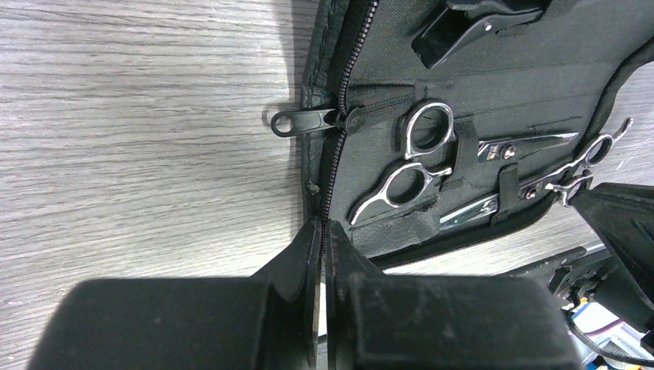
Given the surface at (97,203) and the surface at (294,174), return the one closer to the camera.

The surface at (97,203).

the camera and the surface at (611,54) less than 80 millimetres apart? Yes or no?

No.

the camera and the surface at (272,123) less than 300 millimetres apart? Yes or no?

Yes.

